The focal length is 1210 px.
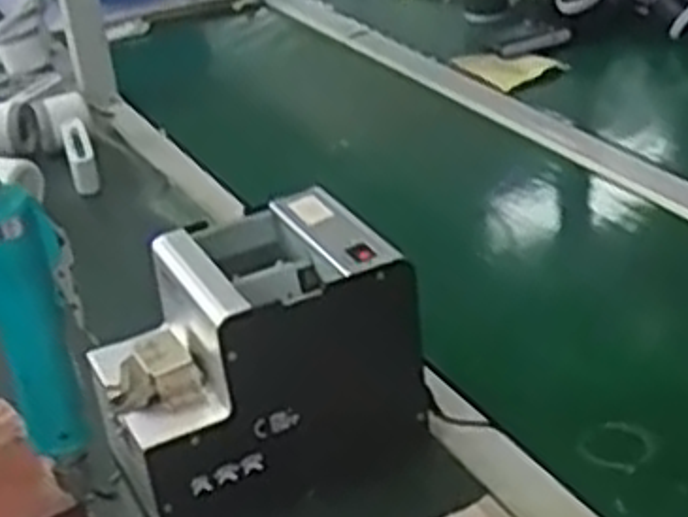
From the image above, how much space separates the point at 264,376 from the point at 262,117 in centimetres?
118.4

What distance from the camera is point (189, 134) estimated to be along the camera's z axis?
1.806m

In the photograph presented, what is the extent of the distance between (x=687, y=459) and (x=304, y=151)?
1199 mm

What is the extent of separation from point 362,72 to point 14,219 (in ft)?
4.149

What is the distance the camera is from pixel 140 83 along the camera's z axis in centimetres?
173.1

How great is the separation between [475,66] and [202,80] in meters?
0.522

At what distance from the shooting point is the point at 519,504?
2.372 ft

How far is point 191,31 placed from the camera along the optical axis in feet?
5.802

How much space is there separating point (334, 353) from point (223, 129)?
3.776 feet

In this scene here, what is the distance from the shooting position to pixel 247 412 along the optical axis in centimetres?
70.8

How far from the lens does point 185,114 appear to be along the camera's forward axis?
179.3 cm

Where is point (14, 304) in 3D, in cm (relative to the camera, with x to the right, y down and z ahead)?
(-17.0, 2.4, 62.2)

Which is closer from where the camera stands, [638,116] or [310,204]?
[310,204]

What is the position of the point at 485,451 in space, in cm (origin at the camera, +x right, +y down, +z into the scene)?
(9.0, 12.3, 76.5)

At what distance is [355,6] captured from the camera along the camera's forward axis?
7.135ft

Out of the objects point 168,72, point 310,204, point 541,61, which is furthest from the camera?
point 168,72

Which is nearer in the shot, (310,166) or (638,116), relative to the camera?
(638,116)

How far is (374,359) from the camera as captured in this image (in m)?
0.731

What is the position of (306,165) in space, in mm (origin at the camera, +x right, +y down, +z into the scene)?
(-59, -146, 1887)

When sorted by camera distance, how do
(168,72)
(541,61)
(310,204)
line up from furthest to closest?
(168,72) → (541,61) → (310,204)

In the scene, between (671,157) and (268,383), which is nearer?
(268,383)

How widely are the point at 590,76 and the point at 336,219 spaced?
779 mm

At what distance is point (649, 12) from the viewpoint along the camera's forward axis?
146.3cm
